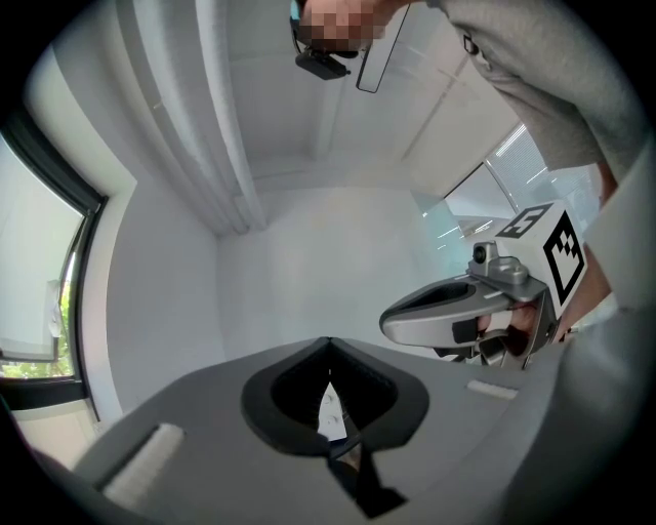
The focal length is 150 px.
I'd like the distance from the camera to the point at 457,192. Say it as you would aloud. one hundred seventy-one centimetres
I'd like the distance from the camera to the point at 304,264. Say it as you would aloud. one hundred thirty-five centimetres
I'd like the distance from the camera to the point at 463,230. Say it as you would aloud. one hundred eighty-six centimetres
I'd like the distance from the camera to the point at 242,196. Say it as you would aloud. one hundred three centimetres
